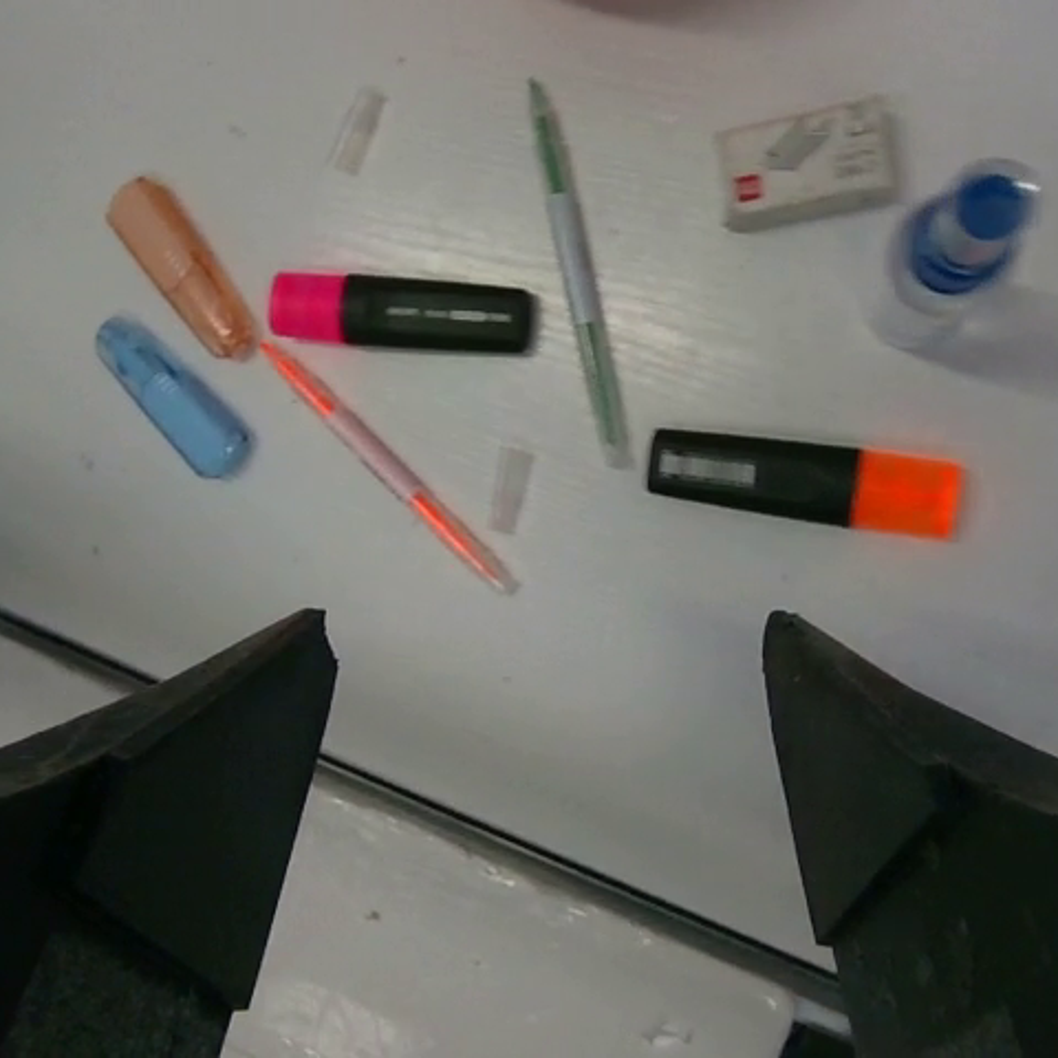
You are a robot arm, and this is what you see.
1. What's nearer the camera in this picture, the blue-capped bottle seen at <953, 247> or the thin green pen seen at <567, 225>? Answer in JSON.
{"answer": "blue-capped bottle"}
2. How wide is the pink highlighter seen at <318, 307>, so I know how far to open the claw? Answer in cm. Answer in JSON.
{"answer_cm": 2.5}
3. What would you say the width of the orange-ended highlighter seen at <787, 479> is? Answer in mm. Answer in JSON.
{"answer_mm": 25}
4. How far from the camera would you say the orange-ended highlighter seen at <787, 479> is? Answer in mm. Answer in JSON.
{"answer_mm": 295}
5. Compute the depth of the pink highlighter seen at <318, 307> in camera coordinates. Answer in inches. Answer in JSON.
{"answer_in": 13.1}
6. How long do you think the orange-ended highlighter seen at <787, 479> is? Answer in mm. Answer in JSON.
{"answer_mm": 103}
